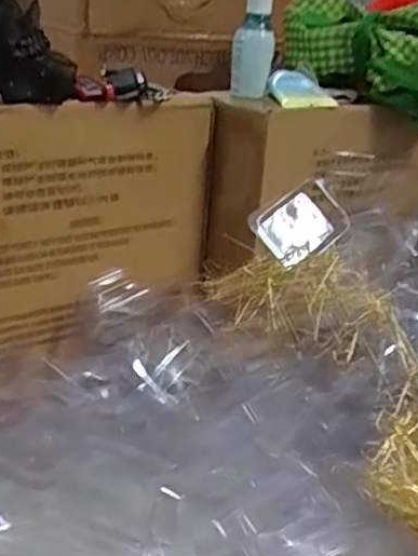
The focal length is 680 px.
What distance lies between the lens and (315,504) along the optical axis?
47.7 cm

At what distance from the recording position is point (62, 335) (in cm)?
64.1

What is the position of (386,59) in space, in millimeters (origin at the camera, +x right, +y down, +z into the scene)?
(174, -214, 700)

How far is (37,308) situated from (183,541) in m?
0.26

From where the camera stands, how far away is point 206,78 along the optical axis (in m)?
0.89

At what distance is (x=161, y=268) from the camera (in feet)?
2.23

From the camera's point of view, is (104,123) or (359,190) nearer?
(104,123)

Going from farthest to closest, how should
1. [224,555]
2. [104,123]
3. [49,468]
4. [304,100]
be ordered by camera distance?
[304,100] → [104,123] → [49,468] → [224,555]

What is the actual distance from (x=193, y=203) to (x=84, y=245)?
0.12 metres

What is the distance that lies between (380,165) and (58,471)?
44.3cm

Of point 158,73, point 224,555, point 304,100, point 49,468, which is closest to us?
point 224,555

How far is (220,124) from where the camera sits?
67.1 centimetres

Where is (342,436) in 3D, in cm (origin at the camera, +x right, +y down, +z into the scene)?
(11.4, 13.6, 57.5)

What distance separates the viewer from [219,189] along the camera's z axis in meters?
0.69

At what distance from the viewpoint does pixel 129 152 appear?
2.047 ft

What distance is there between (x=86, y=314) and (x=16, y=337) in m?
0.07

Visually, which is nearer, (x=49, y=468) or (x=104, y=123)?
(x=49, y=468)

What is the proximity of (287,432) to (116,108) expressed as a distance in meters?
0.32

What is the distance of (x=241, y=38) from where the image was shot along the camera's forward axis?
0.67 metres

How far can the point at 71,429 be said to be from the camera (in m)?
0.57

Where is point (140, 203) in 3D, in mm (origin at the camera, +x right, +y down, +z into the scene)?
(-65, -71, 651)

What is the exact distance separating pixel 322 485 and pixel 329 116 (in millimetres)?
359

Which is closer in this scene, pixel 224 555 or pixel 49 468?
pixel 224 555
